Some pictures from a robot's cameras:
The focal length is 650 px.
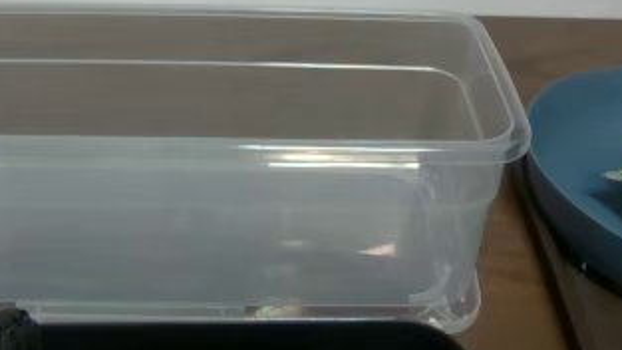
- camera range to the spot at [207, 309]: 31.2 centimeters
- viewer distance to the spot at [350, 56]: 35.9 centimeters
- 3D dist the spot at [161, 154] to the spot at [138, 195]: 2.7 centimeters
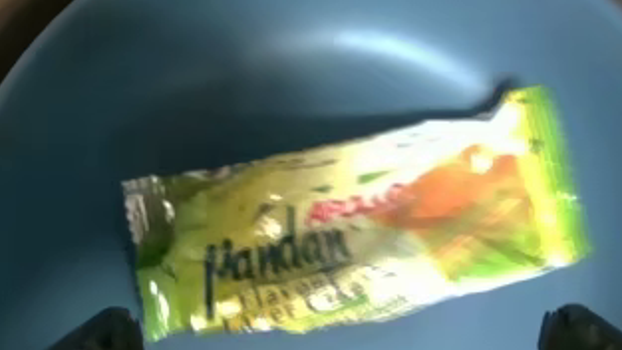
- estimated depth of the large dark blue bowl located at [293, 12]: 19.4 centimeters
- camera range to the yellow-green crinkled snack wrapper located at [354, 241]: 18.2 centimeters
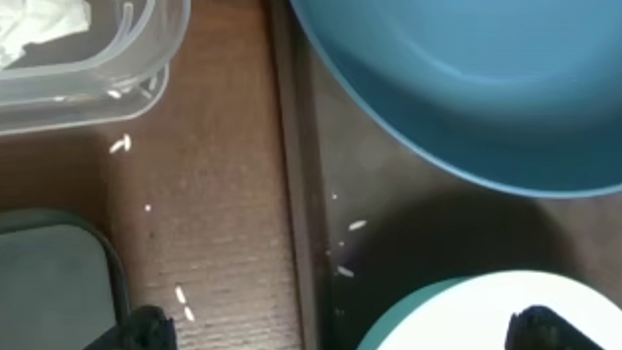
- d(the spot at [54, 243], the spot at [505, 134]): 17.1 centimeters
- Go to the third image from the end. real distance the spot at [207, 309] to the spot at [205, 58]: 14.0 centimeters
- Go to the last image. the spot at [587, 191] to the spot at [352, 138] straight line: 8.8 centimeters
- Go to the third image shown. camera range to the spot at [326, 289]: 25.2 centimeters
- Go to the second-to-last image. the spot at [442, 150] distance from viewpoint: 19.1 centimeters
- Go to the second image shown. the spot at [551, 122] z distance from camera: 20.3 centimeters
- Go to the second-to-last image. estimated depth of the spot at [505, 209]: 19.1 centimeters
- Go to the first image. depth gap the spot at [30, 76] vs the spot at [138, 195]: 11.1 centimeters
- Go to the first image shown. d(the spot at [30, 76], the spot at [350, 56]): 18.6 centimeters
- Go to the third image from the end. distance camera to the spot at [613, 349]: 29.8 centimeters
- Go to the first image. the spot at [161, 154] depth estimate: 24.9 centimeters
